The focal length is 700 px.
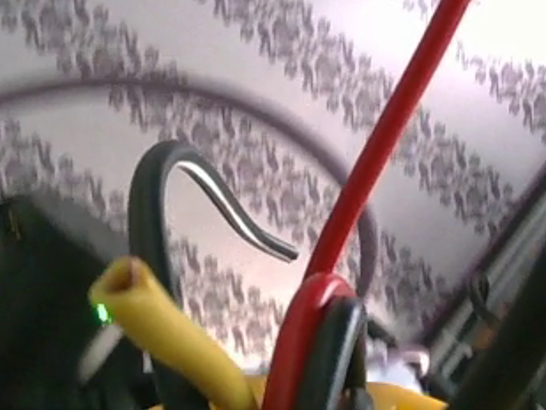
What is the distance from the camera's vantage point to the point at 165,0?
0.666 m

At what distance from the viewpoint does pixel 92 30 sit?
2.155 feet

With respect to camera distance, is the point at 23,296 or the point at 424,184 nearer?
the point at 23,296

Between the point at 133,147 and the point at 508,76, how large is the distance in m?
0.425

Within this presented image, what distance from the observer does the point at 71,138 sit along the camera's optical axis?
0.676 metres

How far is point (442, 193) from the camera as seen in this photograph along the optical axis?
0.792 metres

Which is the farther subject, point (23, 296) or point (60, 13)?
point (60, 13)

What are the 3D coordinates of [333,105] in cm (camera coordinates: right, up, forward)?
(6.4, 10.6, 73.3)

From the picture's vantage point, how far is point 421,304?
2.688 ft

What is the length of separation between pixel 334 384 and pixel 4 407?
0.180m

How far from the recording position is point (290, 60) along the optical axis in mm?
710

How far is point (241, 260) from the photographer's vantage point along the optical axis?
29.43 inches

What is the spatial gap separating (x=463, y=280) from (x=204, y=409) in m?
0.788

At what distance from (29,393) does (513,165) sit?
2.267 ft

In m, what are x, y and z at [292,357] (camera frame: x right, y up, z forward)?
(0.002, -0.016, 0.077)

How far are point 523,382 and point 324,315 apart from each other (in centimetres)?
2.4

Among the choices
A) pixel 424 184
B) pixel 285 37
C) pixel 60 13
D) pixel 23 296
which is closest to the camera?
pixel 23 296

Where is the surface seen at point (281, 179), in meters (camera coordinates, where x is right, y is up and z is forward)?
(0.010, 0.028, 0.739)

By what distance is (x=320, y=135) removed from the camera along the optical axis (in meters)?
0.738

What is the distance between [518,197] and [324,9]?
1.075 feet

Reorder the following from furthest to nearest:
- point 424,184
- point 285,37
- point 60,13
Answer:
point 424,184 > point 285,37 > point 60,13

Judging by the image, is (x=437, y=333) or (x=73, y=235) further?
(x=437, y=333)

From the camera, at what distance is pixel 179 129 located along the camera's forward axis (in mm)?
699
